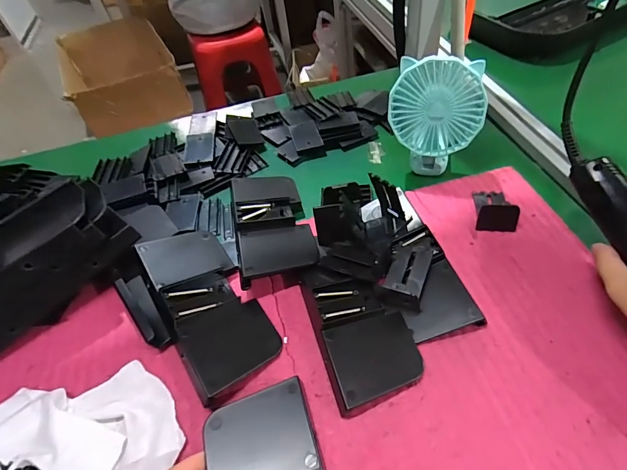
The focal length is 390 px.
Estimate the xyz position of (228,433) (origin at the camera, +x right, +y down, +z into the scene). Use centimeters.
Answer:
(-5.6, 13.5, 26.9)

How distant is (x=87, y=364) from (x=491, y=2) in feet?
4.47

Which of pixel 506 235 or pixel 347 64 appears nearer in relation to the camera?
pixel 506 235

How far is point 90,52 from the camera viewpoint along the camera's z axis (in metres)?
1.61

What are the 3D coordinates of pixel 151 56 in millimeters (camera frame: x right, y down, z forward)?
(-687, -769, 1743)

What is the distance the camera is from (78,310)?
38.3cm

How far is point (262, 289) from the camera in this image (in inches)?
14.51

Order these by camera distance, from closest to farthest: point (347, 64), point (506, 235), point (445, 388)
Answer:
point (445, 388) < point (506, 235) < point (347, 64)

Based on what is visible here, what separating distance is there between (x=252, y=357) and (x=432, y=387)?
0.15 metres

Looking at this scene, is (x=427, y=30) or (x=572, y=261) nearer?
(x=572, y=261)

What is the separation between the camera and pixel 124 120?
1.34 meters

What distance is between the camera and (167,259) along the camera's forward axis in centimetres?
37.5

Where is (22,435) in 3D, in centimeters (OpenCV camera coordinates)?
(-21.3, 14.8, 31.0)

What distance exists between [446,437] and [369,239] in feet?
0.59

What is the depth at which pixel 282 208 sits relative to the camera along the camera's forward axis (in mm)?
412

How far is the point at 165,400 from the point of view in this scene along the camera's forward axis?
31.4cm

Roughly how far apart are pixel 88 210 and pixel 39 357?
0.13 metres

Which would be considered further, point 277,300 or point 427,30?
point 427,30

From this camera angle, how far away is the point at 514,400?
27.9 cm

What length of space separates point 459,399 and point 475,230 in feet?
0.56

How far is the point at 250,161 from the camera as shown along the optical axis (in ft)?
1.63

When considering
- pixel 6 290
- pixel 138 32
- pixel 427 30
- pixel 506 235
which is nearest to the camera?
pixel 6 290

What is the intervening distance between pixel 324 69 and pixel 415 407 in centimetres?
160.2
